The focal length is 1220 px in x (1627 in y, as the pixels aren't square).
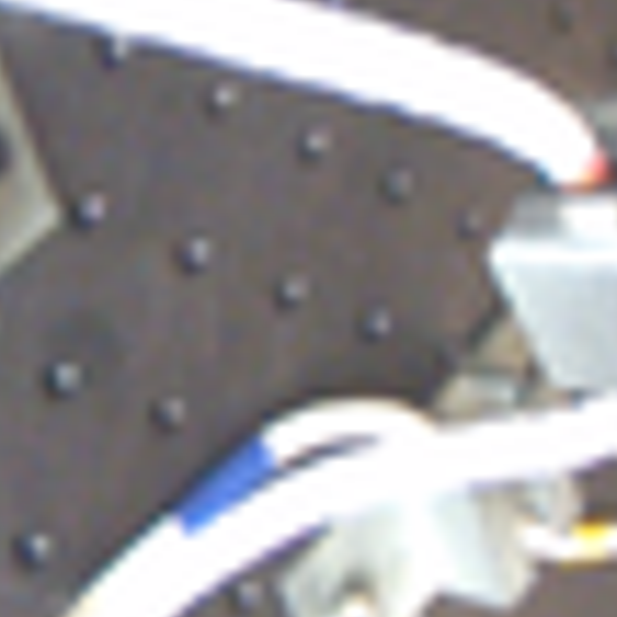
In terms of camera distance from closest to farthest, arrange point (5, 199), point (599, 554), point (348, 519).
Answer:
point (5, 199) < point (348, 519) < point (599, 554)

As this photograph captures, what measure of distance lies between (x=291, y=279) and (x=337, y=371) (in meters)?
0.019

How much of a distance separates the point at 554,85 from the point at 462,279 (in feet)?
0.163

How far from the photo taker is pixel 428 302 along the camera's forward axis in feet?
0.915

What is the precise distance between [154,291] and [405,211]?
6.7 cm

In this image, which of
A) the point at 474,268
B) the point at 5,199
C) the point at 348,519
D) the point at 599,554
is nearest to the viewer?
the point at 5,199

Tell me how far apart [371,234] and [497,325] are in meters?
0.043

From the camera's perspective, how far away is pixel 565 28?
307mm

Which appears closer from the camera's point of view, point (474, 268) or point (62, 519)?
point (62, 519)

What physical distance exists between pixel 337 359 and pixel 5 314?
77 mm

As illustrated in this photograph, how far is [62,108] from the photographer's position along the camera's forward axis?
22.2 cm

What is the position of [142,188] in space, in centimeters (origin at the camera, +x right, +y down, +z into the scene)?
(-3.2, -1.7, 23.2)

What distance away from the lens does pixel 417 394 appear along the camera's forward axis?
0.909ft

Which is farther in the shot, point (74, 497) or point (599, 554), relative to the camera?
point (599, 554)

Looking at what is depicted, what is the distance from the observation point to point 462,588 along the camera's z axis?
27.1 centimetres

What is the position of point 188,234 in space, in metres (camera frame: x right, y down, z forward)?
(-0.024, -0.011, 0.239)

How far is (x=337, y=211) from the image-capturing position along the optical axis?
26.2 centimetres

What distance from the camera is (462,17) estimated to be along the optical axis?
28.4 centimetres

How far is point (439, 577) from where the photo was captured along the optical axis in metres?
0.276

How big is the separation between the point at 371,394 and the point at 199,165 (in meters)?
0.058

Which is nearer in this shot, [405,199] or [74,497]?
[74,497]

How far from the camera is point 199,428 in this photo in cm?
24.1

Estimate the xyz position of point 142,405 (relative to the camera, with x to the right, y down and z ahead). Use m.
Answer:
(-0.032, 0.014, 0.233)
